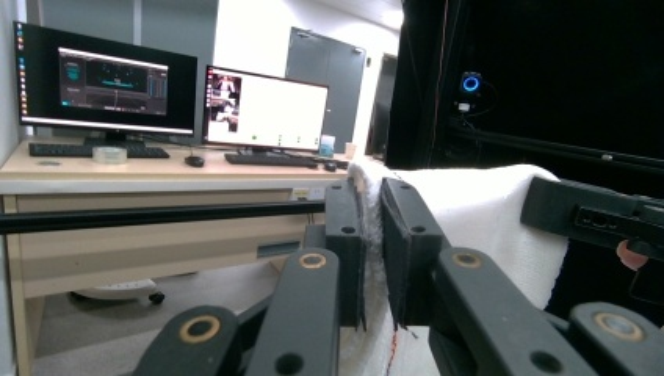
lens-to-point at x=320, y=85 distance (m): 1.8
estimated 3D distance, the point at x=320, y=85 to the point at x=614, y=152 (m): 1.3
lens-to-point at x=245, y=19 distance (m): 3.9
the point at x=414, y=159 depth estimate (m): 1.4
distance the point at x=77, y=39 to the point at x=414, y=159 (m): 1.4
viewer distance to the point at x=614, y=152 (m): 1.0
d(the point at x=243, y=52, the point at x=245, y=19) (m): 0.4
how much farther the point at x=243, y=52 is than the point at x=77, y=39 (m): 2.8
